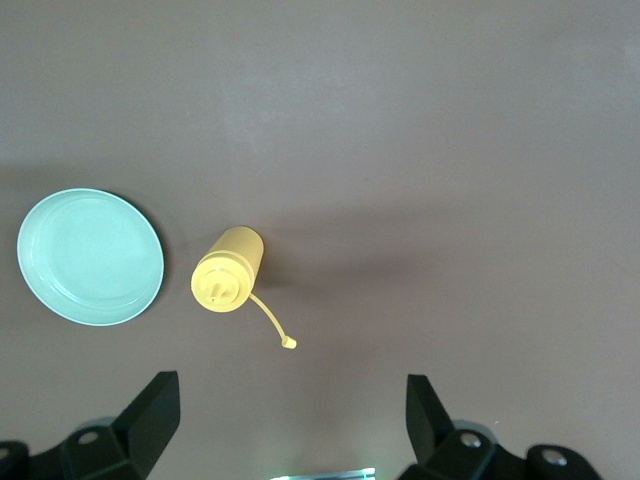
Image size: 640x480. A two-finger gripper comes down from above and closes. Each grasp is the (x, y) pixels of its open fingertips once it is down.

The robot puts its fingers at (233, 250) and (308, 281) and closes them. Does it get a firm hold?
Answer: No

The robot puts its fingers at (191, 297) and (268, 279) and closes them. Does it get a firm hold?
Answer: Yes

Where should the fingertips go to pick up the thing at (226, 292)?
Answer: [[187, 271], [264, 285]]

